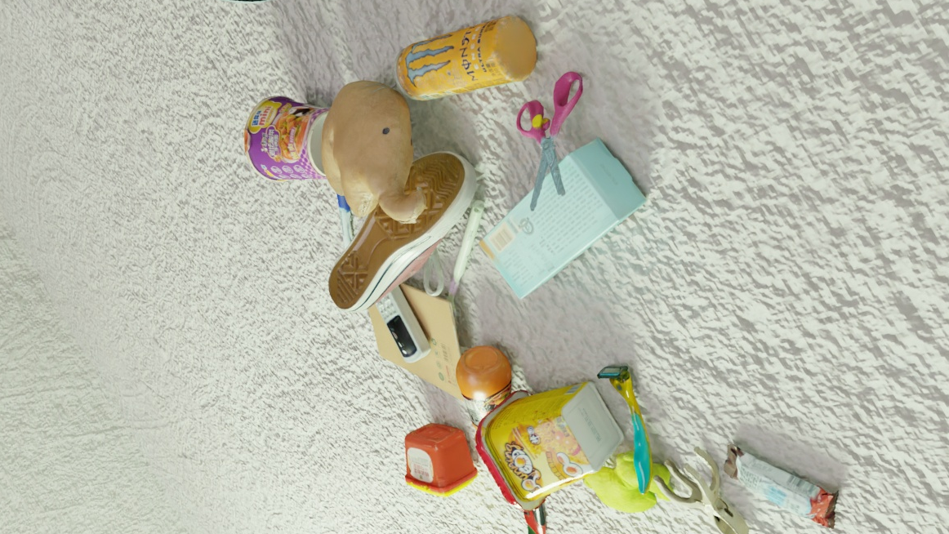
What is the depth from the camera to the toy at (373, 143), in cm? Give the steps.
Edge pixels: (370, 80), (395, 220)
True span parallel to the image plane ≈ 15.0 cm
Span in pixels = √((395 - 370)² + (220 - 80)²) = 142 px
Focal length ≈ 750 px
Depth = focal length × true span / span in pixels = 750 × 15.0 / 142 = 79.2 cm
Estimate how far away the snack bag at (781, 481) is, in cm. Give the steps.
Edge pixels: (725, 461), (834, 513)
True span parallel to the image plane ≈ 11.0 cm
Span in pixels = √((834 - 725)² + (513 - 461)²) = 121 px
Depth = focal length × true span / span in pixels = 750 × 11.0 / 121 = 68.2 cm
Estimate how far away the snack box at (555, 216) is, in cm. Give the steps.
Edge pixels: (495, 268), (623, 165)
True span parallel to the image plane ≈ 15.8 cm
Span in pixels = √((623 - 495)² + (268 - 165)²) = 164 px
Depth = focal length × true span / span in pixels = 750 × 15.8 / 164 = 72.3 cm
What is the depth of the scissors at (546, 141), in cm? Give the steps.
Edge pixels: (556, 82), (533, 210)
True span parallel to the image plane ≈ 11.5 cm
Span in pixels = √((556 - 533)² + (210 - 82)²) = 130 px
Depth = focal length × true span / span in pixels = 750 × 11.5 / 130 = 66.3 cm
